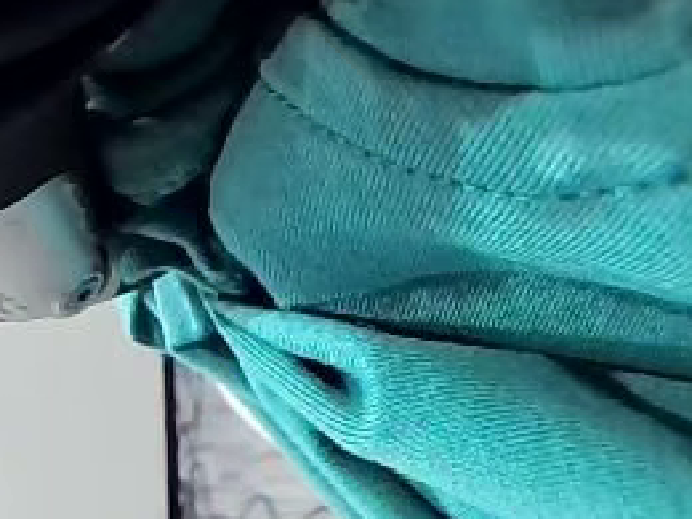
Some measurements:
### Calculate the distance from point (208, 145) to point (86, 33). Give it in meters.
Straight-line distance, point (208, 145) to point (86, 33): 0.019 meters.

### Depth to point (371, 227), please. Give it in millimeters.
Point (371, 227) lies at roughly 74 millimeters from the camera.

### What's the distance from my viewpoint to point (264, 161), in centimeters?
Relative to the camera, point (264, 161) sits at a depth of 7.6 centimeters.

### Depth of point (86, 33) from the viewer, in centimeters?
Looking through the camera, point (86, 33) is about 6.0 centimeters away.

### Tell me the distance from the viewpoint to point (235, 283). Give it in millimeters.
Point (235, 283) appears at a camera distance of 86 millimeters.

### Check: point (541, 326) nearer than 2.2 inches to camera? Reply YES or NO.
NO

